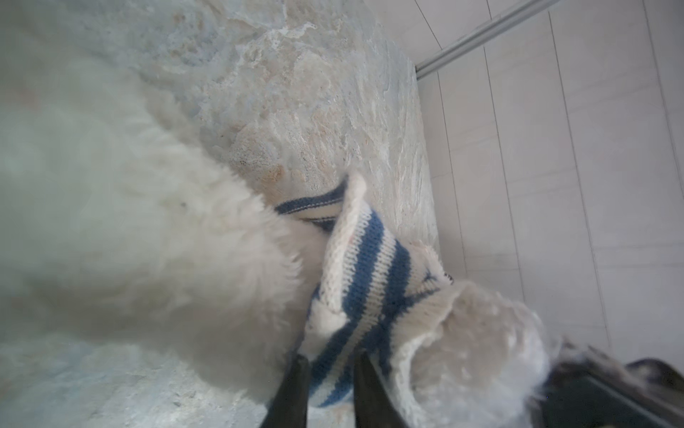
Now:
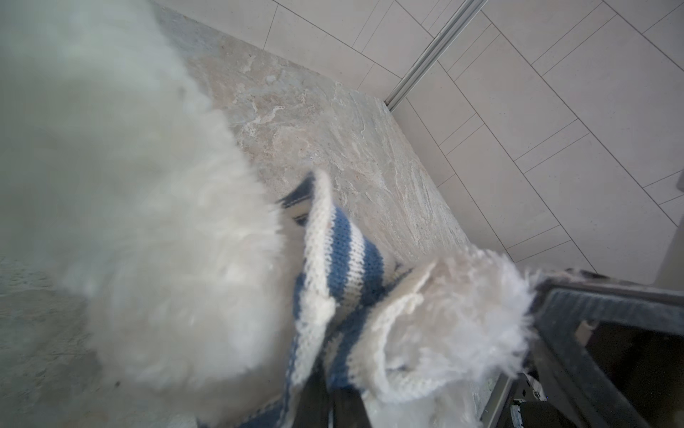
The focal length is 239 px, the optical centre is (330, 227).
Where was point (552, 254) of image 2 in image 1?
[499, 275]
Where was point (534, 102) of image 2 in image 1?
[549, 135]
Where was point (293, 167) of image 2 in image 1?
[308, 105]
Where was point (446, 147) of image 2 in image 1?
[453, 143]
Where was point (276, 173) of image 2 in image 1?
[289, 105]
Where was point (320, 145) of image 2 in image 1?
[341, 91]
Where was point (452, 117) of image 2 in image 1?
[472, 115]
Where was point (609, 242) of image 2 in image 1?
[545, 281]
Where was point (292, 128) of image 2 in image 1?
[318, 58]
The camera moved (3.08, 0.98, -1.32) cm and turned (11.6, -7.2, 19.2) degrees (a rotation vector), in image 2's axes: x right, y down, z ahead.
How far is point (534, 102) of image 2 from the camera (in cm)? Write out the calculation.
Match in image 1: (549, 135)
Lens distortion: small, but non-square pixels can throw off triangulation
Depth by eye ~ 56.9 cm
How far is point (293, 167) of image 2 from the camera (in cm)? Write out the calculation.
Match in image 1: (308, 105)
Lens distortion: small, but non-square pixels can throw off triangulation
Depth by eye ~ 36.9 cm
